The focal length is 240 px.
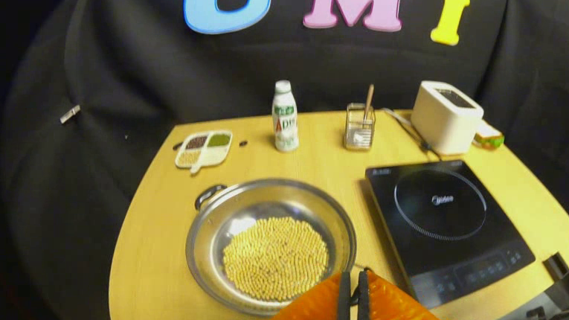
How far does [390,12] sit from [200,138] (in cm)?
77.9

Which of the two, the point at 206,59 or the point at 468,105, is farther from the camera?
the point at 206,59

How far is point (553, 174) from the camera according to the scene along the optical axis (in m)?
0.602

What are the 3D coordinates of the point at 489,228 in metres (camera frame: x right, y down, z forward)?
(0.359, 0.145, 0.294)

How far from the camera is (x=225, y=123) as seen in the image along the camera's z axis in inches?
32.77

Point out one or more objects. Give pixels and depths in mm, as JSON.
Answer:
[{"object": "sandwich", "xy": [489, 136], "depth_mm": 509}, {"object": "shallow steel pot", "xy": [269, 245], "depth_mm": 392}, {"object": "divided dish", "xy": [204, 149], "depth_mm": 674}, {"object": "black induction cooktop", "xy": [448, 219], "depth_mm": 336}, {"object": "white bottle", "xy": [284, 115], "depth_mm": 581}, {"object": "white toaster", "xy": [446, 115], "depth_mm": 488}]

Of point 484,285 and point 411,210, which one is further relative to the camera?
point 411,210

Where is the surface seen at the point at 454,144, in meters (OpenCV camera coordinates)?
(0.446, -0.050, 0.513)

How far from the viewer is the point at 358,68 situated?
0.761 meters

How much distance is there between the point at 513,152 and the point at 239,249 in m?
1.251

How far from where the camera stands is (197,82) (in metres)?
0.756

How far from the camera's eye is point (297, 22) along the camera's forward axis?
65.4 cm

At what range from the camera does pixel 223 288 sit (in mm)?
316

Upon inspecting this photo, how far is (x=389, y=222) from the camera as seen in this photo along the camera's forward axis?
0.365m

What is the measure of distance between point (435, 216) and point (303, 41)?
2.293 ft

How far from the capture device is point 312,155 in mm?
633

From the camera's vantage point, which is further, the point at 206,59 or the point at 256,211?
the point at 206,59

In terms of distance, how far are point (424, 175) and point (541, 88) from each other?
89.7cm
